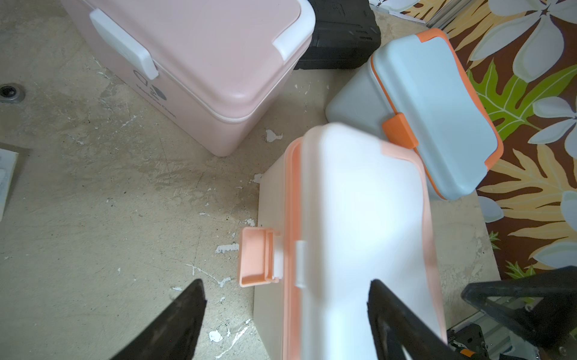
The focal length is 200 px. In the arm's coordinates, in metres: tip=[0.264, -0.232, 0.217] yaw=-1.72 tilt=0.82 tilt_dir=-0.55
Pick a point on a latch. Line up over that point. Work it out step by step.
Latch: pixel (255, 258)
Spot straight below the gripper: (250, 268)
Gap right in the picture: about 0.004 m
Gap up in the picture: about 0.008 m
Picture right, in the arm's axes = (cos(yaw), sin(yaw)) = (cos(-1.72), sin(-1.72)) = (-0.149, -0.989)
Picture up, in the arm's axes = (-sin(yaw), cos(yaw)) = (0.989, -0.149)
Move = gap right * picture right + gap up * picture up = 0.004 * (-0.149, -0.989) + 0.008 * (0.989, -0.149) = (0.007, -0.005) m
Goal = tip + move = (0.264, -0.232) + (0.007, -0.005) = (0.271, -0.237) m
Length of the move = sqrt(0.007^2 + (-0.005)^2) = 0.009 m
Already lined up (within 0.02 m)? 0.009 < 0.02, so yes
